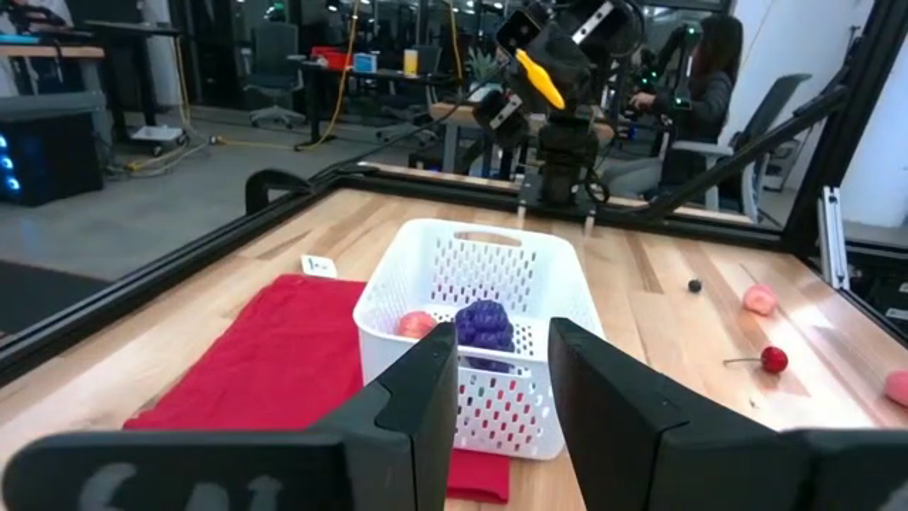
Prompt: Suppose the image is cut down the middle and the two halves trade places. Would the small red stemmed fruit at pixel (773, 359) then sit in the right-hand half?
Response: no

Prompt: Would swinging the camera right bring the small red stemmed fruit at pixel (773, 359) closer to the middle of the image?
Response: yes

